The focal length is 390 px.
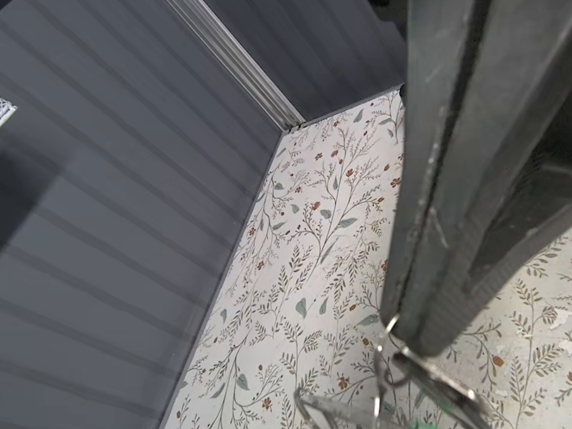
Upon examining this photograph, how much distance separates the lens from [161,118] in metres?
0.735

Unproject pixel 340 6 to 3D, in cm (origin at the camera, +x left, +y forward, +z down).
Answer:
(-9.9, 68.6, -33.1)

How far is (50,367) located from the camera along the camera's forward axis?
57.2 cm

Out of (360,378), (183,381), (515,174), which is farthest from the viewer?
(183,381)

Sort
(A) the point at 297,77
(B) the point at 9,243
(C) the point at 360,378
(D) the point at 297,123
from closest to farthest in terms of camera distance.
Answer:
(C) the point at 360,378 < (B) the point at 9,243 < (A) the point at 297,77 < (D) the point at 297,123

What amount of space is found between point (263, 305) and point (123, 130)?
33.7 centimetres

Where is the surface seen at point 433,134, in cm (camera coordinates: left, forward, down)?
(-3.0, 7.7, -1.5)

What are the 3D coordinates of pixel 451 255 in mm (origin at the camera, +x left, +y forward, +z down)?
(-33, 73, 8)

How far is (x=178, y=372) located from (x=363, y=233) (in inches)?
14.85

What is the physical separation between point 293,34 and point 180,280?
0.462 meters

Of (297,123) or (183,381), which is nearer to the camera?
(183,381)

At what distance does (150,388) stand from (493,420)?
20.35 inches

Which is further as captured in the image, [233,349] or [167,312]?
[167,312]

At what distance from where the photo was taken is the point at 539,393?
0.283 metres

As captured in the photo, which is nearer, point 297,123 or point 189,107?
point 189,107

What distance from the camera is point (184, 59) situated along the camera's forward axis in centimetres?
78.4

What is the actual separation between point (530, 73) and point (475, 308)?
48 mm

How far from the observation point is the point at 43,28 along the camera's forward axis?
0.633 meters

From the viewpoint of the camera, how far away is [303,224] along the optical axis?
645 mm

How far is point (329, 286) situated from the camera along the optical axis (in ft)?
1.721

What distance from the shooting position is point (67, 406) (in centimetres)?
57.6

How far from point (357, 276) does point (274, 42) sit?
0.499 metres

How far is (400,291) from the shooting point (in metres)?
0.080
